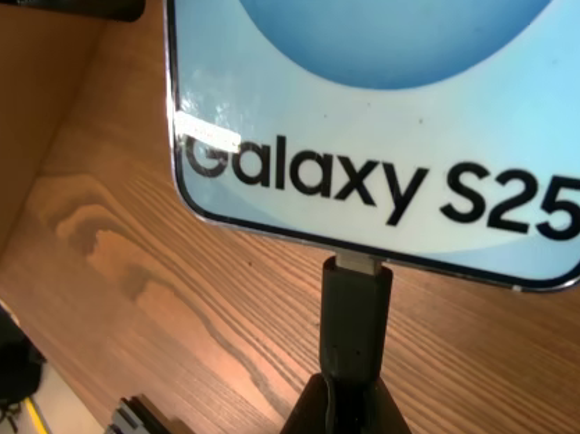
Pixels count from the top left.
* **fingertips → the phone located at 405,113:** 6 cm
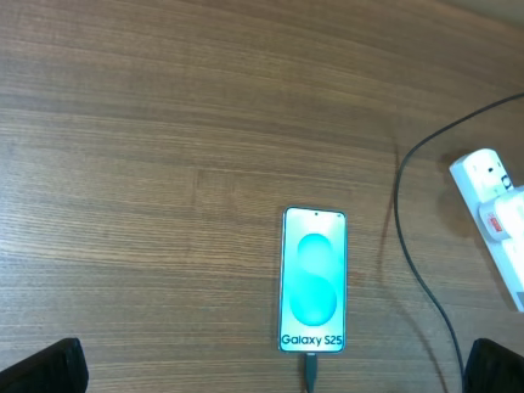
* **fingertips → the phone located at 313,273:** 32 cm
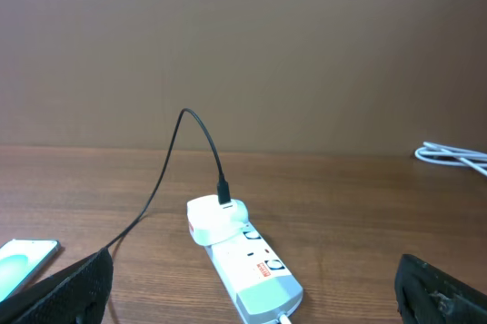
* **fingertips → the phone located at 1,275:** 37 cm
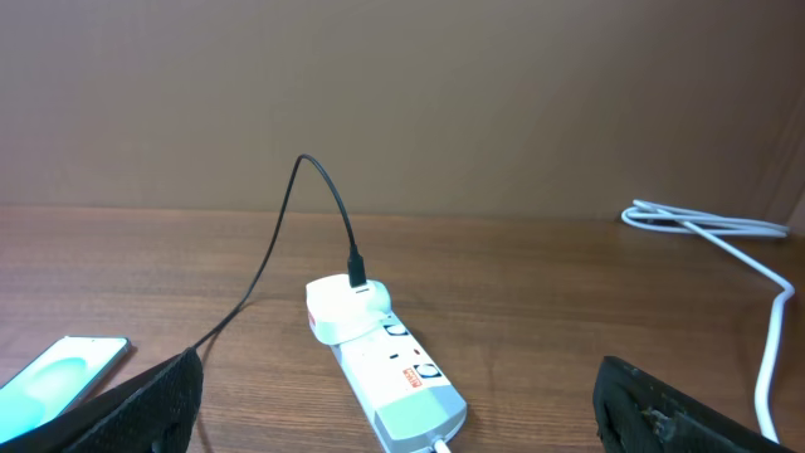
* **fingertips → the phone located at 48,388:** 37 cm
